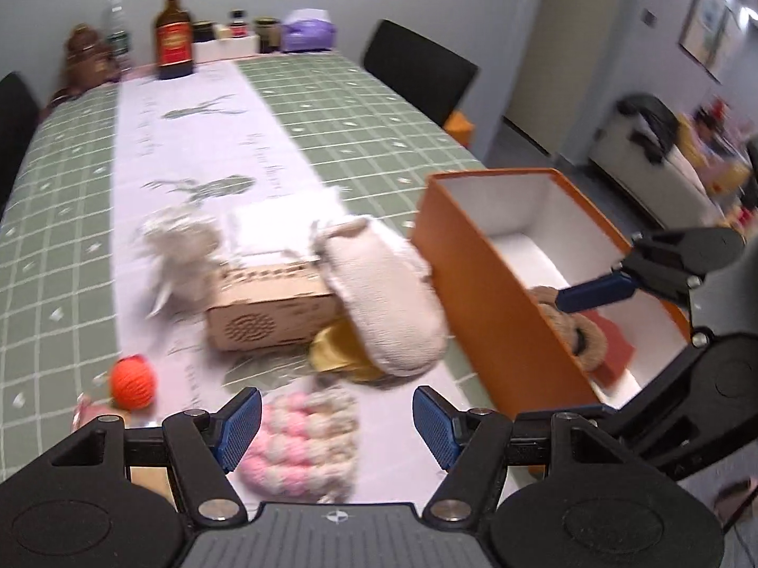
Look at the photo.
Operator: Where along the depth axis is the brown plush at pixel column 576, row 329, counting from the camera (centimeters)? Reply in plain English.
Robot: Relative to the camera, the brown plush at pixel column 576, row 329 sits at a depth of 35.1 centimeters.
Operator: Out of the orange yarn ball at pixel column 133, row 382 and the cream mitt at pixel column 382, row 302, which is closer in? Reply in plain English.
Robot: In the comparison between the orange yarn ball at pixel column 133, row 382 and the cream mitt at pixel column 382, row 302, the closer to the camera is the orange yarn ball.
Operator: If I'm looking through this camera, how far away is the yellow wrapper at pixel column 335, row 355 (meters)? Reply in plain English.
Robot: The range from the camera to the yellow wrapper at pixel column 335, row 355 is 0.336 meters.
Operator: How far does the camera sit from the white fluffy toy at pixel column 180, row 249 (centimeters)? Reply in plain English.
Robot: The white fluffy toy at pixel column 180, row 249 has a depth from the camera of 31.9 centimeters.
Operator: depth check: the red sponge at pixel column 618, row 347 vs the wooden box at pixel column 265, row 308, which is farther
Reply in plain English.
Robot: For the red sponge at pixel column 618, row 347 versus the wooden box at pixel column 265, row 308, the deeper object is the red sponge.
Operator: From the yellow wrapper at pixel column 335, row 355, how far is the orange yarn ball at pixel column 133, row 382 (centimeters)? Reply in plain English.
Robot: distance from the yellow wrapper at pixel column 335, row 355 to the orange yarn ball at pixel column 133, row 382 is roughly 17.0 centimeters
